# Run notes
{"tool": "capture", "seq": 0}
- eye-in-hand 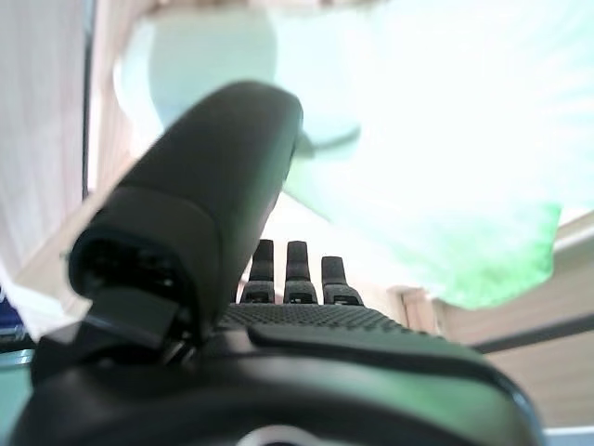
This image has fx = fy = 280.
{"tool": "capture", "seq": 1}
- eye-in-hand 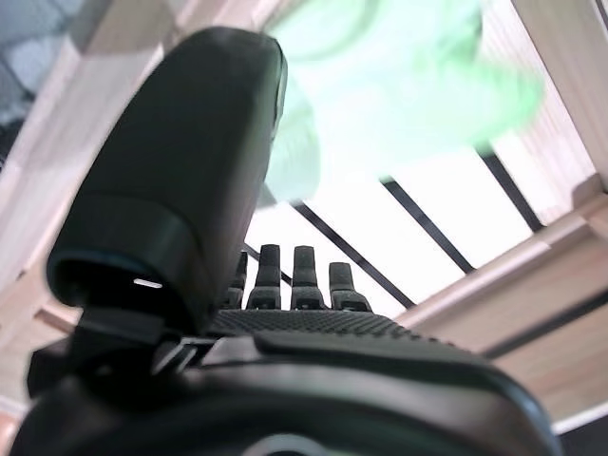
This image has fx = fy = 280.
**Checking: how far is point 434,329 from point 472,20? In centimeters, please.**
Approx. 29.2 cm.

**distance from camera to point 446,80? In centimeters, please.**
Approx. 21.2 cm.

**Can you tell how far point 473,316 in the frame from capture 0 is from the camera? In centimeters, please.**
Approx. 28.0 cm.

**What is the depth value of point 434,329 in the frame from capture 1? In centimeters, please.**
Approx. 32.6 cm.

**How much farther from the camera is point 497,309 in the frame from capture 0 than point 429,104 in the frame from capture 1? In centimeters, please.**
4.3 cm.

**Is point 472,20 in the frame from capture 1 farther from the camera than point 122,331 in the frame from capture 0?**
Yes.

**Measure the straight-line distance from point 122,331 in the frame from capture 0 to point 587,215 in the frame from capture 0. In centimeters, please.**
Approx. 32.7 cm.

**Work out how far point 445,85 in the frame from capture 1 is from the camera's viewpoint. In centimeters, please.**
Approx. 21.4 cm.

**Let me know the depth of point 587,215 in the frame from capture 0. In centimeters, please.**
Approx. 21.9 cm.

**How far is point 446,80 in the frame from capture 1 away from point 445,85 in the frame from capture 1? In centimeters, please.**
Approx. 0.3 cm.

